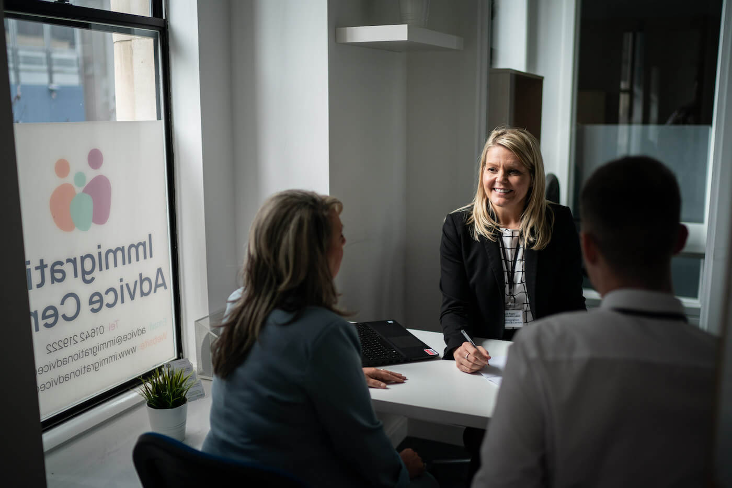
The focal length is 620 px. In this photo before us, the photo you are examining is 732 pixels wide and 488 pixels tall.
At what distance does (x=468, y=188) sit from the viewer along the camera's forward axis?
293 cm

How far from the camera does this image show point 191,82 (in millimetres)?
2291

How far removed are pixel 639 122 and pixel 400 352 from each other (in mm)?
1480

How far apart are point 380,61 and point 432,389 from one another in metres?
1.54

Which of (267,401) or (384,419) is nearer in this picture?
(267,401)

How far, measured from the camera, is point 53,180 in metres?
1.90

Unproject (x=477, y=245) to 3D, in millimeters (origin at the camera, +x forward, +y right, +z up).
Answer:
(2311, 412, -6)

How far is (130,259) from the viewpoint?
7.28 ft

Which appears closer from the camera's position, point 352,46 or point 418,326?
point 352,46

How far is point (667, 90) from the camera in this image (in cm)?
256

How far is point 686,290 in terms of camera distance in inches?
104

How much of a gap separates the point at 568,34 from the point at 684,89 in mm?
537

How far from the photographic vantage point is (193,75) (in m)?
2.28

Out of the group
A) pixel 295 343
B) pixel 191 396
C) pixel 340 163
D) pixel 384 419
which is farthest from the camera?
pixel 384 419

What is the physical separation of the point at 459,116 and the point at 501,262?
90 centimetres

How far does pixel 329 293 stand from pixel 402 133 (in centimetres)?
175

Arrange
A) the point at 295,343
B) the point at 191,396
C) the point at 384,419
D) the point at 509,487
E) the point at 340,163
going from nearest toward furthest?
1. the point at 509,487
2. the point at 295,343
3. the point at 191,396
4. the point at 340,163
5. the point at 384,419

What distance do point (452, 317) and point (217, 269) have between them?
935mm

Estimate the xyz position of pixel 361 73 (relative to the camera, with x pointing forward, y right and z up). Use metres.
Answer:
(2.57, -0.02, 0.70)

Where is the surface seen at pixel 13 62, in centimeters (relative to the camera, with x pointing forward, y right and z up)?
(176, -99, 51)

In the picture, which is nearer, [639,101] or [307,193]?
[307,193]

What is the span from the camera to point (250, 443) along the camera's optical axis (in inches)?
50.8

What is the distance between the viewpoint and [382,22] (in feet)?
9.01
